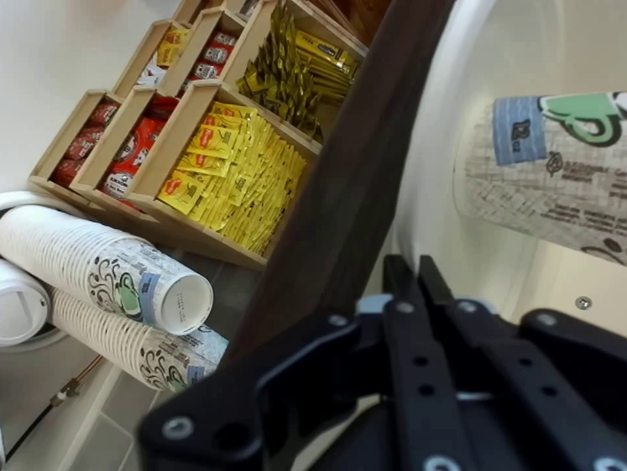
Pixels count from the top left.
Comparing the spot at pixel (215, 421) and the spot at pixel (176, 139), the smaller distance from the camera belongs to the spot at pixel (215, 421).
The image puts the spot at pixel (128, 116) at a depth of 62.9cm.
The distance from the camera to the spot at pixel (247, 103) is 56.0cm.
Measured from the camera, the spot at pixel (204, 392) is 9.5cm away.
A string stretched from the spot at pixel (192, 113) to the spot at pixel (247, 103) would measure 6.3cm.
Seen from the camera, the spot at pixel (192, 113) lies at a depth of 54.8cm.
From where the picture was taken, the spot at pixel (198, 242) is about 58.3cm away.
